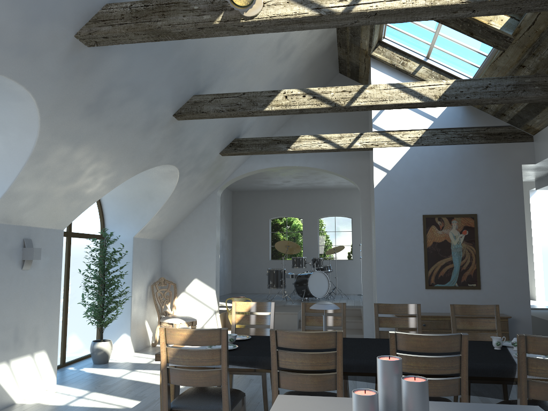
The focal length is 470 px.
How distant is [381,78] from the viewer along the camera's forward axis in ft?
23.3

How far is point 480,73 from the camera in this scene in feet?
20.8

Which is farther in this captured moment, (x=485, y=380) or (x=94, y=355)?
(x=94, y=355)

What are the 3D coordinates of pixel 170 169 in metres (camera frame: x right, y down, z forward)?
(-1.47, -0.51, 6.76)

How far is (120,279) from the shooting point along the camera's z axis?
7506 millimetres

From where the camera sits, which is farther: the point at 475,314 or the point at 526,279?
the point at 526,279

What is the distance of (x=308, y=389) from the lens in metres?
2.99

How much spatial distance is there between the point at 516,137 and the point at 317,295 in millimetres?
5723

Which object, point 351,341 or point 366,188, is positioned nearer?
point 351,341

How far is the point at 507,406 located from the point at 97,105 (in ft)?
12.9

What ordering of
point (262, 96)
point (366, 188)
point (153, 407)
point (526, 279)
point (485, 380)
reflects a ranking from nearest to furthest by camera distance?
1. point (485, 380)
2. point (153, 407)
3. point (262, 96)
4. point (526, 279)
5. point (366, 188)

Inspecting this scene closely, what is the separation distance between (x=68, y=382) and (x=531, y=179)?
7535 millimetres

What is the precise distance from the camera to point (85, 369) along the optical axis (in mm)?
6337

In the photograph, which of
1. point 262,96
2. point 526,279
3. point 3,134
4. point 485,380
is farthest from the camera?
point 526,279

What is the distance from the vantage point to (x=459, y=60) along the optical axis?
647 centimetres

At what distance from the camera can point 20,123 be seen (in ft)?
13.1

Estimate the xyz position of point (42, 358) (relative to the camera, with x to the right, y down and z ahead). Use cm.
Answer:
(-257, 169, 526)

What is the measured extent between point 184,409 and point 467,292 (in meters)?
4.72

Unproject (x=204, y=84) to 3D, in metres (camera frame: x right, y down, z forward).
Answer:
(-0.80, -1.38, 5.43)

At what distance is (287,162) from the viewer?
8493 mm

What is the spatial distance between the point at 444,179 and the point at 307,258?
701 centimetres

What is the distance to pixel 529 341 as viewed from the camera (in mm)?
2794

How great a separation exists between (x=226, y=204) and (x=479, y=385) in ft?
34.6
